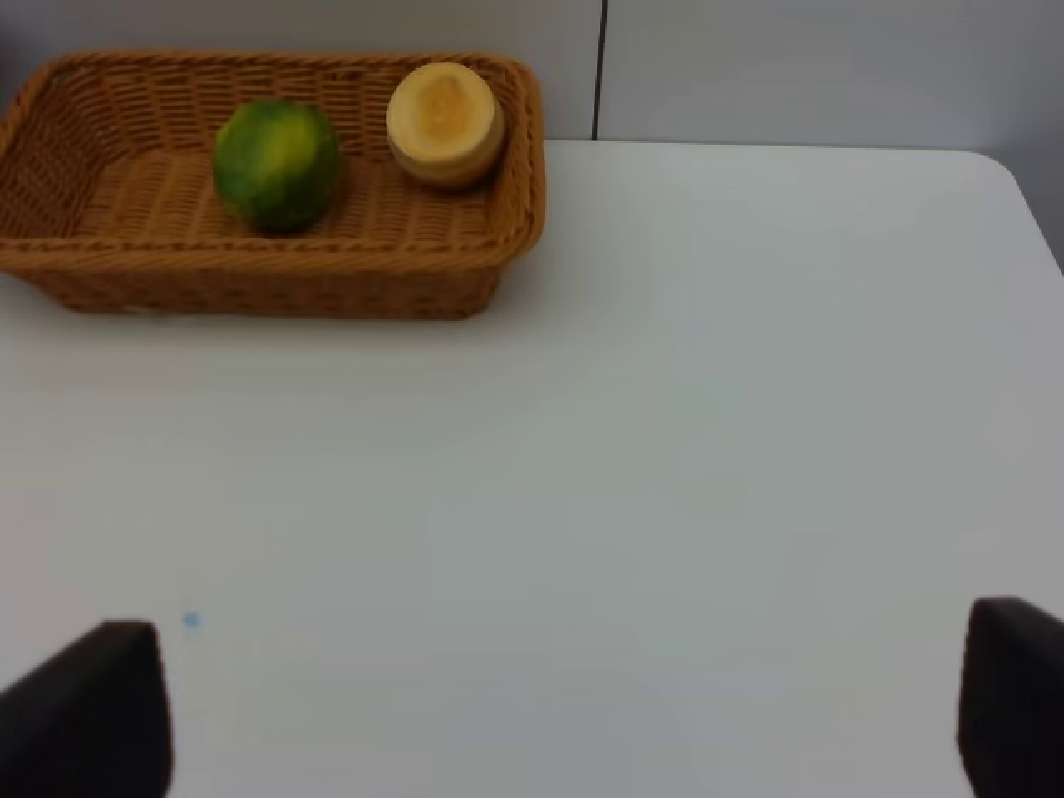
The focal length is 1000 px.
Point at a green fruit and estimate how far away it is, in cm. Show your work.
Pixel: (278, 162)
Opposite edges: (213, 167), (339, 167)
Span in pixels = 339 - 213 = 126 px
True span ≈ 6.7 cm
Depth = focal length × true span / span in pixels = 1000 × 6.7 / 126 = 53.2 cm
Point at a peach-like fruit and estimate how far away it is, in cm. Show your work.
Pixel: (444, 122)
Opposite edges: (446, 62), (446, 187)
Span in pixels = 187 - 62 = 125 px
True span ≈ 7.0 cm
Depth = focal length × true span / span in pixels = 1000 × 7.0 / 125 = 56.0 cm
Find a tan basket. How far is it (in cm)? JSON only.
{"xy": [268, 275], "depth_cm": 48.9}
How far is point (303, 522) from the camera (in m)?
0.446
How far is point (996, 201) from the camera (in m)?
0.611
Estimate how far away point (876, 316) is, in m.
0.541
